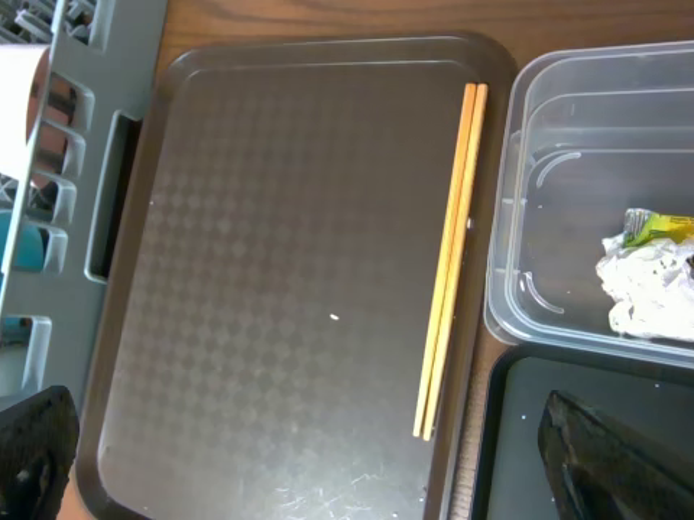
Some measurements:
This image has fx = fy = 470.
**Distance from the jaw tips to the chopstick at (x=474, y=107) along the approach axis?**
Roughly 25.9 cm

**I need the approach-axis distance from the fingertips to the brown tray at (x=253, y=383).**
Roughly 20.8 cm

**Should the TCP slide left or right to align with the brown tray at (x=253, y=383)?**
Left

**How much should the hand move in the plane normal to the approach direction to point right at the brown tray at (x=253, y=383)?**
Left: 3.8 cm; down: 16.0 cm

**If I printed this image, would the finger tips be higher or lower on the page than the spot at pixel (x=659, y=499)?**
Higher

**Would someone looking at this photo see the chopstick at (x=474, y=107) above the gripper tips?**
Yes

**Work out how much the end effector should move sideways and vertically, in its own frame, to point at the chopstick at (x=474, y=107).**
Right: 11.5 cm; up: 3.3 cm

